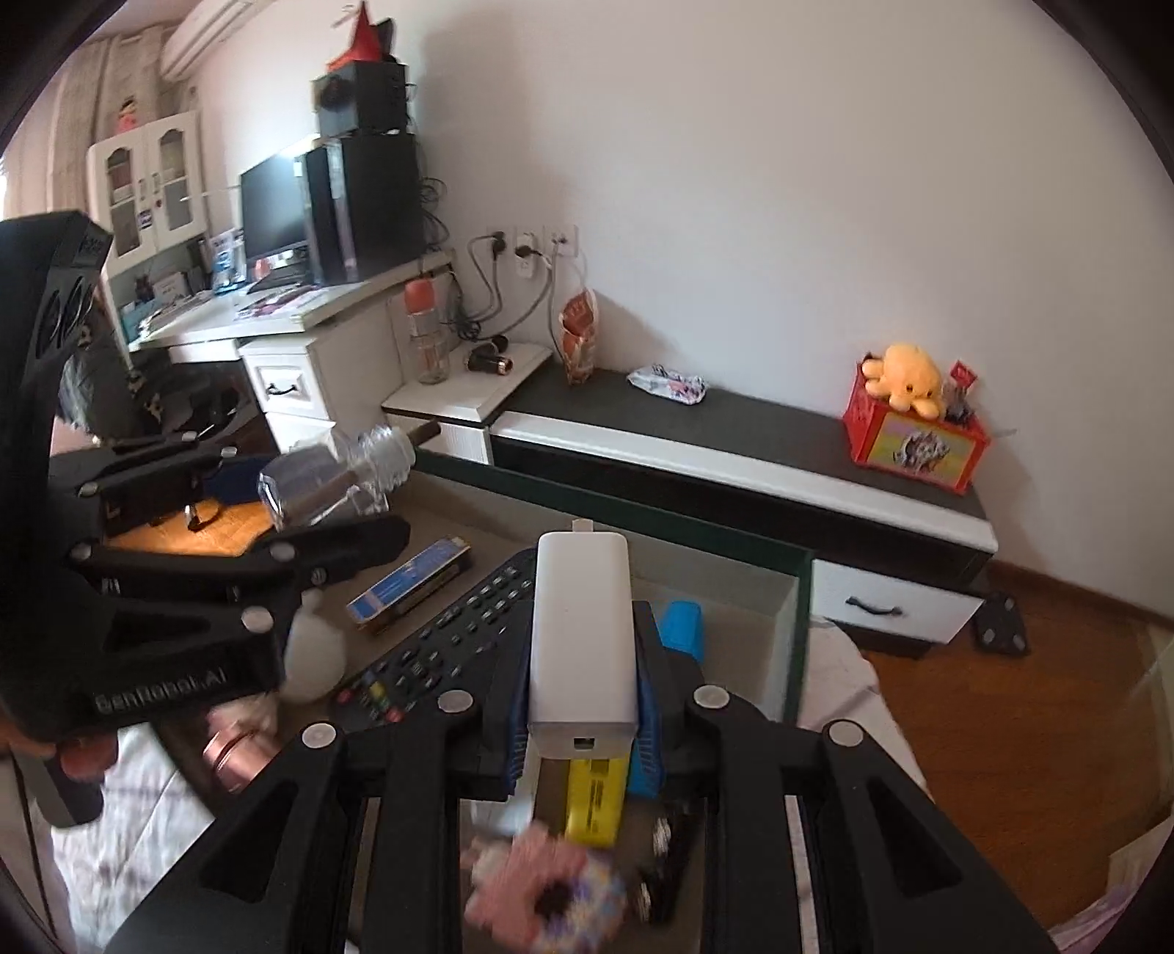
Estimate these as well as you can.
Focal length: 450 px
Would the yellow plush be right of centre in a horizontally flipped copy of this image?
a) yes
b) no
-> b
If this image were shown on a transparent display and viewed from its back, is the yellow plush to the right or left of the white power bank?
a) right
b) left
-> b
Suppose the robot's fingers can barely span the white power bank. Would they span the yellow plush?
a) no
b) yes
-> a
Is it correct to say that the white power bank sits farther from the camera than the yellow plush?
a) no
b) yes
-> a
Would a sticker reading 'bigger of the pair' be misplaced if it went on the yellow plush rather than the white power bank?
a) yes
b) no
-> b
